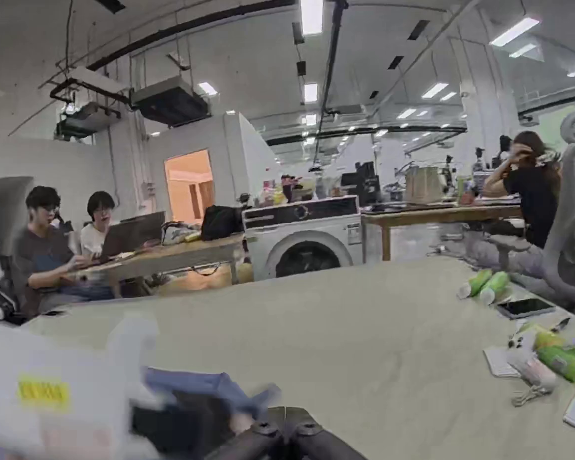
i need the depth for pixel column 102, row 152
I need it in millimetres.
5580 millimetres.
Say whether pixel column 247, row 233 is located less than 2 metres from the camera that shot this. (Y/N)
Y.
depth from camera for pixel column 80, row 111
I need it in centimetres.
Maybe 449.4 centimetres.
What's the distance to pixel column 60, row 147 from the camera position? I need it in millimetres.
Somewhere near 4492 millimetres.
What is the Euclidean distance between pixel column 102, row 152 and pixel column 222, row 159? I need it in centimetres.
Best guess: 285.5 centimetres.
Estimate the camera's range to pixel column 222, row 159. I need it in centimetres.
Estimated at 633.5 centimetres.
